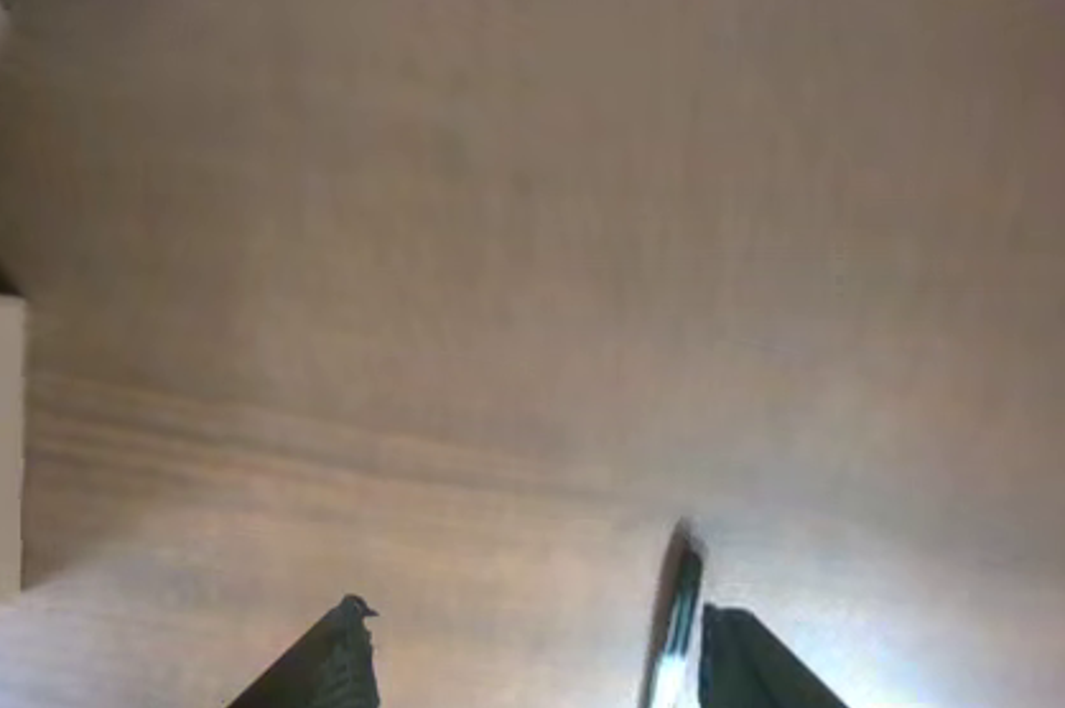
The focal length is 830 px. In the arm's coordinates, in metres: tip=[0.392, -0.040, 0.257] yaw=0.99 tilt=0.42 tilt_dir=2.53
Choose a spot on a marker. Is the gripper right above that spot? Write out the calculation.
Marker: at (666, 650)
Going straight down, the gripper lands at: (539, 419)
Error right in the picture ≈ 0.056 m
Error up in the picture ≈ -0.103 m
Picture right, in the arm's axes = (cos(yaw), sin(yaw)) = (cos(0.99), sin(0.99)) = (0.549, 0.836)
Picture up, in the arm's axes = (-sin(yaw), cos(yaw)) = (-0.836, 0.549)
Move = error right × picture right + error up × picture up = 0.056 × (0.549, 0.836) + (-0.103) × (-0.836, 0.549) = (0.117, -0.010) m
New position = tip + move = (0.392, -0.040) + (0.117, -0.010) = (0.509, -0.050) m
Length of the move = √(0.117² + (-0.010)²) = 0.117 m
Lined up (within 0.02 m)? 0.117 ≥ 0.02, so no
